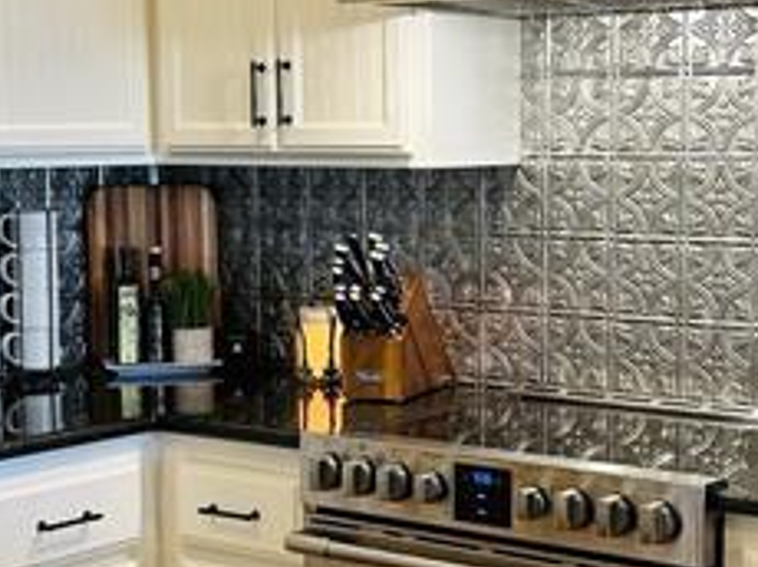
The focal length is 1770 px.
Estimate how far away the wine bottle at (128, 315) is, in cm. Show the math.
Endpoints: (128, 247), (128, 369)
Real span ≈ 26.2 cm
Span in pixels = 369 - 247 = 122 px
Distance from the camera = focal length · real span / span in pixels = 1770 · 26.2 / 122 = 380.1 cm
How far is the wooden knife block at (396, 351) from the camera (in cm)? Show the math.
Endpoints: (408, 273), (408, 405)
Real span ≈ 25.5 cm
Span in pixels = 405 - 273 = 132 px
Distance from the camera = focal length · real span / span in pixels = 1770 · 25.5 / 132 = 341.9 cm
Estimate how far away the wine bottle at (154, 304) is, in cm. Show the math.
Endpoints: (156, 247), (156, 363)
Real span ≈ 25.4 cm
Span in pixels = 363 - 247 = 116 px
Distance from the camera = focal length · real span / span in pixels = 1770 · 25.4 / 116 = 387.6 cm
